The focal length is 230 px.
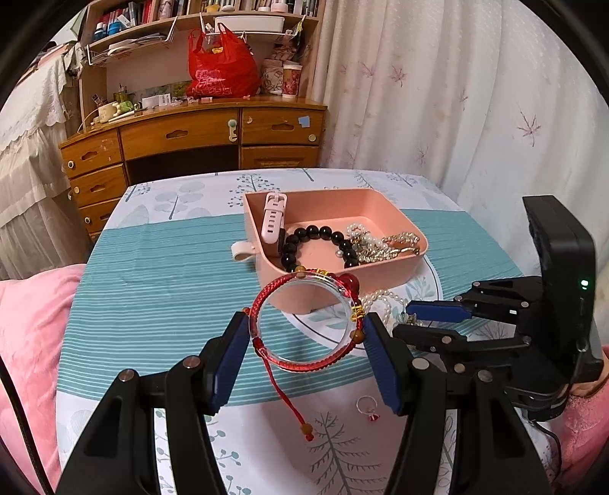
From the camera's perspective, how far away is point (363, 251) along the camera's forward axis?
0.25 m

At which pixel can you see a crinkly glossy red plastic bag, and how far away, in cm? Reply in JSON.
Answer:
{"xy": [220, 68], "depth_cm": 66.7}

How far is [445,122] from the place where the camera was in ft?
1.37

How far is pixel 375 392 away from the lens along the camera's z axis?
0.16m

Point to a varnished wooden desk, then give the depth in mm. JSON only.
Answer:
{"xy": [182, 137], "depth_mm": 722}

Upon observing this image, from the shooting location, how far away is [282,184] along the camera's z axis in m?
0.37

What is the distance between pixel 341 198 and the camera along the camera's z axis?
0.960 ft

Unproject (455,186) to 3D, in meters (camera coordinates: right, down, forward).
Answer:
(0.371, -0.176, 0.466)

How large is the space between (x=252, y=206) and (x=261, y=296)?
152mm

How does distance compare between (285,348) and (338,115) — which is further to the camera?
(338,115)

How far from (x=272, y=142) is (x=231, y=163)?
19.3 centimetres

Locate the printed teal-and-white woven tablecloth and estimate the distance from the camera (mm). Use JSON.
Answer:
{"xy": [160, 289], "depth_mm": 200}

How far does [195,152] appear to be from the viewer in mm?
803

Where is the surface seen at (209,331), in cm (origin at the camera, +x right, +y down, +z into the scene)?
(-7.9, 6.1, 17.9)

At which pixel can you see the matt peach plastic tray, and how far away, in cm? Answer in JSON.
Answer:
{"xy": [380, 274], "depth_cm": 20.6}

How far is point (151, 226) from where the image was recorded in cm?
26.4

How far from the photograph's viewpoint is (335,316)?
0.673ft

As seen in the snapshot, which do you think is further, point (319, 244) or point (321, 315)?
point (319, 244)

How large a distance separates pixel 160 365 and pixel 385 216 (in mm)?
299

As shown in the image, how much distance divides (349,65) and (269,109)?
34.8cm

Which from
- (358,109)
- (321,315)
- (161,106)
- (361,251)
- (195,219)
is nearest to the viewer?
(321,315)
